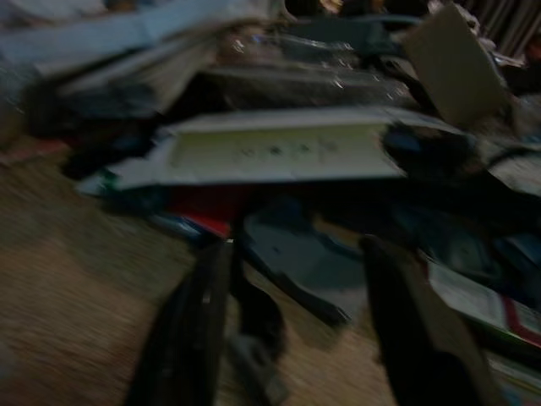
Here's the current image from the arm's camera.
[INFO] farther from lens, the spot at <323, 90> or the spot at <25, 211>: spot at <323, 90>
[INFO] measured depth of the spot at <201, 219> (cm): 20.3
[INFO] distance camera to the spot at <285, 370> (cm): 15.2
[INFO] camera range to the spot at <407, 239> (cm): 23.4
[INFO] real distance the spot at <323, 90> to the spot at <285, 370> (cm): 17.7
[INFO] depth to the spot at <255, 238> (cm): 18.9
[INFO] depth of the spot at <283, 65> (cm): 24.4
